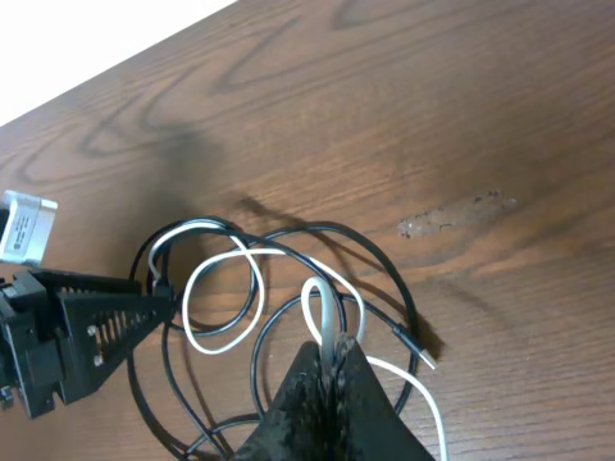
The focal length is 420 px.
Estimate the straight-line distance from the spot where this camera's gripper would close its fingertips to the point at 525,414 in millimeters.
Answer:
208

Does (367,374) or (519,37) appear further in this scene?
(519,37)

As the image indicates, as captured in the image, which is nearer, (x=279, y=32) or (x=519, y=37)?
(x=519, y=37)

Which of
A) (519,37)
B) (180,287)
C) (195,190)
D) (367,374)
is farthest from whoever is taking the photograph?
(195,190)

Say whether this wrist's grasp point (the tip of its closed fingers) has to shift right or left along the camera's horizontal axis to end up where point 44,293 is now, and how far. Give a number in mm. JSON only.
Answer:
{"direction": "left", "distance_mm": 165}

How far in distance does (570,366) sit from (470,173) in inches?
5.46

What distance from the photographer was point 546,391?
9.44 inches

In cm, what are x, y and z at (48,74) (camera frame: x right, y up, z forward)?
(-31.9, 19.2, 51.5)

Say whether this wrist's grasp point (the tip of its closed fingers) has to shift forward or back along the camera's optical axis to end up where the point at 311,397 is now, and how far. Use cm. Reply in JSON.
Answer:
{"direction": "back", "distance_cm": 2.0}

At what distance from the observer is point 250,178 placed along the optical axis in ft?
1.238

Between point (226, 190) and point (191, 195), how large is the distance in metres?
0.040

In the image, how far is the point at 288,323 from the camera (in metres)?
0.322

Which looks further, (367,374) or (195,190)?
(195,190)

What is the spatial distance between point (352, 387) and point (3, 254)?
0.255 metres

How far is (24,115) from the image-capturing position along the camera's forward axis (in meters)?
0.568

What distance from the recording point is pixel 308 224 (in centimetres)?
33.8

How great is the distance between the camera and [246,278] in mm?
349

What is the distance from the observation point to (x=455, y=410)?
0.844ft

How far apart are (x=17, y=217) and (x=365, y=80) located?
275 millimetres

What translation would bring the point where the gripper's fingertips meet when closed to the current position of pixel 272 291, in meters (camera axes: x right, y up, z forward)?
(-0.030, -0.014, 0.241)

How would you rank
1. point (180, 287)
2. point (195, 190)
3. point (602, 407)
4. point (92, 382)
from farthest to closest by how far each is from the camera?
point (195, 190) > point (180, 287) > point (92, 382) > point (602, 407)

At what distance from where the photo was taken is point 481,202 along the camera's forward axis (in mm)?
286

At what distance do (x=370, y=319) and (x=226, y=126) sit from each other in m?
0.236

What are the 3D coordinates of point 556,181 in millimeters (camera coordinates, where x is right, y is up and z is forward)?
(165, 33, 269)

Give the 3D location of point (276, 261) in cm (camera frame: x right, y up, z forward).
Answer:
(-2.5, -2.6, 34.1)

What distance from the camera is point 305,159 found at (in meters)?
0.358

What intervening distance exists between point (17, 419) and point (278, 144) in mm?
374
